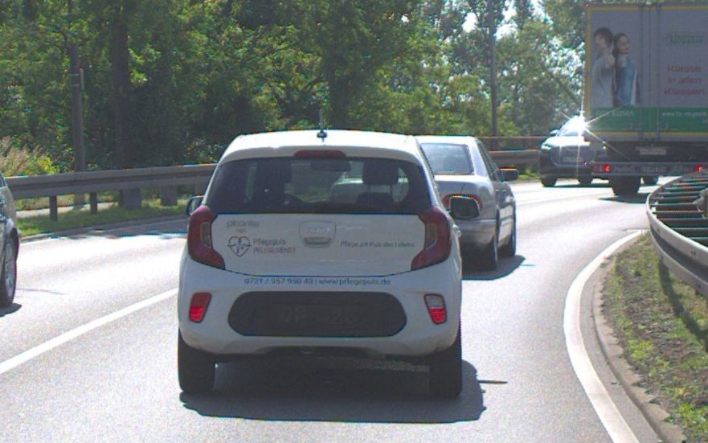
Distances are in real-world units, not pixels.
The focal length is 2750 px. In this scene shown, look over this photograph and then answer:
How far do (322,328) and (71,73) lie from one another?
42624 millimetres

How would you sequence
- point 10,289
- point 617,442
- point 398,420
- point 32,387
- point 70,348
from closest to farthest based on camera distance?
point 617,442 → point 398,420 → point 32,387 → point 70,348 → point 10,289

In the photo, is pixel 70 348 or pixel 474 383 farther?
pixel 70 348

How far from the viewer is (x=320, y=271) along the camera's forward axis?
14649 mm

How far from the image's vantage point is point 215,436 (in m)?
13.2

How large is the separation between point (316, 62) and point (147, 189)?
17910 mm

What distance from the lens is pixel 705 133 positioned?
52.2 meters

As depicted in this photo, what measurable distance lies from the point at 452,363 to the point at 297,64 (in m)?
48.3

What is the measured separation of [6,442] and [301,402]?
2375 mm

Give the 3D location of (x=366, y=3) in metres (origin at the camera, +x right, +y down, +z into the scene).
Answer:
(0.27, -4.73, 60.12)

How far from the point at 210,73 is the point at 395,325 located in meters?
44.9

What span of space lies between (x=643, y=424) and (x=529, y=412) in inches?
29.6

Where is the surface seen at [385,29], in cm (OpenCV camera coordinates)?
(69, -420, 6064)

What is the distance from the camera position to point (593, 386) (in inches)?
638

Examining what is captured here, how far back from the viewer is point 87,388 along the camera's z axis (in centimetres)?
1584

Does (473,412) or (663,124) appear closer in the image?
(473,412)

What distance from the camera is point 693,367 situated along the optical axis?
630 inches

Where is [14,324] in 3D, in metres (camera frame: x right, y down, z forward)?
(-2.53, 0.77, 20.48)

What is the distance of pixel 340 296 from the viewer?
14.6m

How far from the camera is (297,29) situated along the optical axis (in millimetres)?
61802

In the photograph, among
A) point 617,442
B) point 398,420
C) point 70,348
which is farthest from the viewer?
point 70,348

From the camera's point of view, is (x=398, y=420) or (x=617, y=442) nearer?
(x=617, y=442)

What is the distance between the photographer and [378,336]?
47.8 feet
